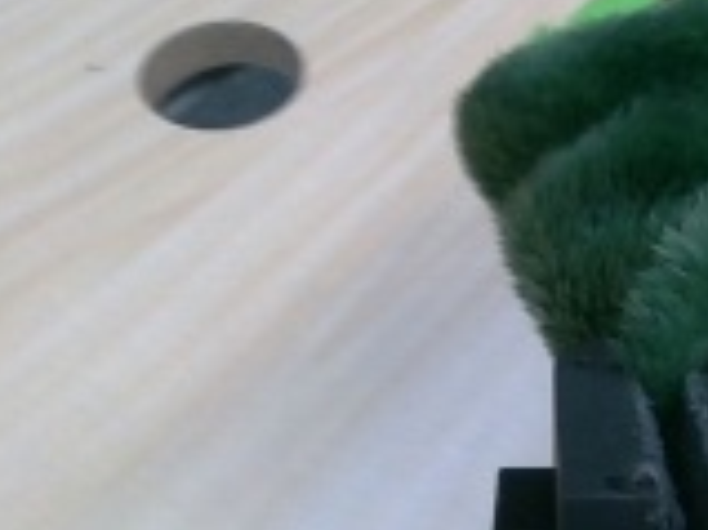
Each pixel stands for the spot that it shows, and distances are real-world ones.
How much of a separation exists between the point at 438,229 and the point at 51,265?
0.10m

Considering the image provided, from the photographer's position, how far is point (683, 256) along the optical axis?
3.84 inches

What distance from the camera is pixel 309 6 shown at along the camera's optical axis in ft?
1.11

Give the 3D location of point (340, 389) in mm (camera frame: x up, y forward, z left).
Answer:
(-32, 247, 3)

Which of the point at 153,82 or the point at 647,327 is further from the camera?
the point at 153,82

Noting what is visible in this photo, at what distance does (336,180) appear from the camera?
0.952 ft

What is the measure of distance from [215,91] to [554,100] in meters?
0.22

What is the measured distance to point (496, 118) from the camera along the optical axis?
0.421 ft

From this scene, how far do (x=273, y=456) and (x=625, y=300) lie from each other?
0.15m

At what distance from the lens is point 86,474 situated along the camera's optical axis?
0.24m

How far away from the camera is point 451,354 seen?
0.25 m

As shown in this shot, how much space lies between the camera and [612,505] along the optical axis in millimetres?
74

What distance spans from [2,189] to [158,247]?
5.0 cm

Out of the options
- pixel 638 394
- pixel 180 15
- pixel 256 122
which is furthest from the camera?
pixel 180 15

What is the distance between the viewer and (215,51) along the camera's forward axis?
1.113 feet

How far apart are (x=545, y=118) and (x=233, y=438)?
14.5 centimetres

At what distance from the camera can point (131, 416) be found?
9.78 inches

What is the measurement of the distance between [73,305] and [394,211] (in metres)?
0.09

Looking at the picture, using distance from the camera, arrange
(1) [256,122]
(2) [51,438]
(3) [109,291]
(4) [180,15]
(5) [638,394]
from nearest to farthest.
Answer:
(5) [638,394]
(2) [51,438]
(3) [109,291]
(1) [256,122]
(4) [180,15]

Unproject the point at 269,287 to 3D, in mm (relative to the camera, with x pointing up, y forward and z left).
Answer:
(-6, 269, 21)

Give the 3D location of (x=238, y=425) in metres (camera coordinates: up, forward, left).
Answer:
(-0.040, 0.244, 0.027)

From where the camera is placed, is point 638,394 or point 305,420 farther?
point 305,420
